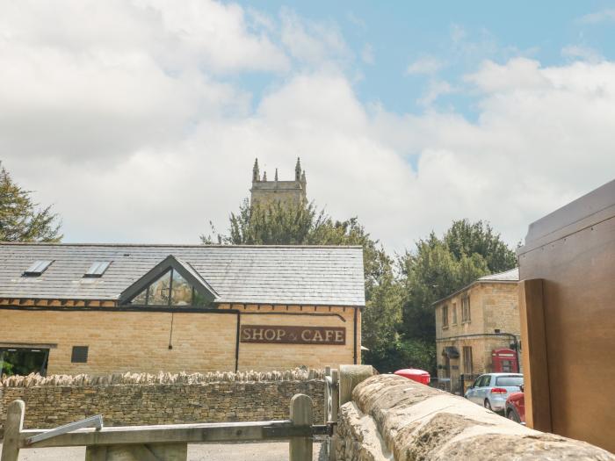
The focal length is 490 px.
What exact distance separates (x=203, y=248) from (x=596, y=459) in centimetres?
2172

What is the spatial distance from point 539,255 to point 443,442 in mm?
1150

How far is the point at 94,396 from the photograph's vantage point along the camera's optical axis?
13.3 meters

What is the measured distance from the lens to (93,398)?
13.3 metres

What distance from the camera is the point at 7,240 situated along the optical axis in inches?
1335

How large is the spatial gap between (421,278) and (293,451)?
1382 inches

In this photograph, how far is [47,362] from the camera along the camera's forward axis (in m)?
17.9

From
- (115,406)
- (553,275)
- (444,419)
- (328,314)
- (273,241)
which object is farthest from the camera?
(273,241)

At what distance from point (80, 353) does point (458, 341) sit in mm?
19692

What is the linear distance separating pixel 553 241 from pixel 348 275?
700 inches

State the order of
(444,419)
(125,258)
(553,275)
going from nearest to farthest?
(444,419) → (553,275) → (125,258)

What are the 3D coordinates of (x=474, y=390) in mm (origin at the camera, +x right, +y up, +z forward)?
(5557, -5309, 16297)

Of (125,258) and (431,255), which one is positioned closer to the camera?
(125,258)

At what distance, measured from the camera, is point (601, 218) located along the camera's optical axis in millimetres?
1839

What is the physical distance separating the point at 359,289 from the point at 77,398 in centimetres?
1023

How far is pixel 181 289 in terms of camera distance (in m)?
18.5

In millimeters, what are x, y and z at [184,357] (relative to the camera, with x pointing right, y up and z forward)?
(-4424, -4599, 17719)

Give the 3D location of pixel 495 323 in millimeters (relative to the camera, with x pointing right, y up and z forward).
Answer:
(9238, -4586, 24172)

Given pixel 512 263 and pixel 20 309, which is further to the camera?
pixel 512 263

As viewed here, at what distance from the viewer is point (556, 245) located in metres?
2.21

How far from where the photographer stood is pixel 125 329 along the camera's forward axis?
59.1 feet

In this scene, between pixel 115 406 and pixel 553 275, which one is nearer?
pixel 553 275

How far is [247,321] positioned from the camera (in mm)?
18078
